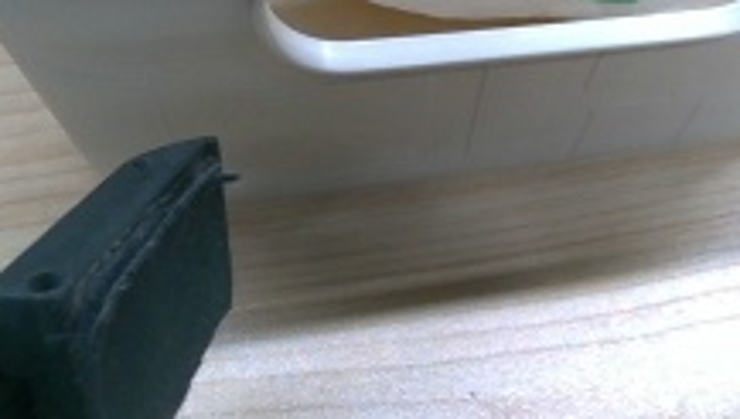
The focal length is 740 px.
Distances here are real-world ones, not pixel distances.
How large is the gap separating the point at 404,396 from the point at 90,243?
82 millimetres

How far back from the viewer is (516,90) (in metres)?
0.129

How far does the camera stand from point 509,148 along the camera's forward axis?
152mm

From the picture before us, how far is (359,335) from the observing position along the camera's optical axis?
0.148 m

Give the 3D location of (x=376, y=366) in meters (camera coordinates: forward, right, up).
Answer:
(0.145, 0.002, -0.029)

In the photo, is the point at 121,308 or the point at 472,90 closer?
the point at 121,308

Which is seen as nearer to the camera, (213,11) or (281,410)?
(213,11)

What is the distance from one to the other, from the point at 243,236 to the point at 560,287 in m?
0.067

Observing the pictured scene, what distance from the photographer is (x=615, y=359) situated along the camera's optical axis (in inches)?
5.70

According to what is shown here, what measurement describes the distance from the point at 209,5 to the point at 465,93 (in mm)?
48

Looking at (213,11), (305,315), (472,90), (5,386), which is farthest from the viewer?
(305,315)

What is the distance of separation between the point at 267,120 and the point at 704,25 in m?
0.076

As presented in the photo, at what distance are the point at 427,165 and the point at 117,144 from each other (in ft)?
0.199

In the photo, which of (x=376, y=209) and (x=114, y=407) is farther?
(x=376, y=209)

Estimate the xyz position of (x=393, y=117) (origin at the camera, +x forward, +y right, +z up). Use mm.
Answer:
(133, 4, 17)

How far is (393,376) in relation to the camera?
0.144 m

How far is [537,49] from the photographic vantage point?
11.7 centimetres

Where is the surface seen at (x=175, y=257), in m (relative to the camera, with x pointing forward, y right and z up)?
(0.084, -0.021, -0.005)

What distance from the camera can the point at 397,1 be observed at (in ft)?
0.491

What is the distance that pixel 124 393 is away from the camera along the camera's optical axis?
0.074 metres

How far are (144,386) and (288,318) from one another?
72 millimetres

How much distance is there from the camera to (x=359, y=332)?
14.8cm

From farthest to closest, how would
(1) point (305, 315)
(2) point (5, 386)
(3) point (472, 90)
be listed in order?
(1) point (305, 315)
(3) point (472, 90)
(2) point (5, 386)
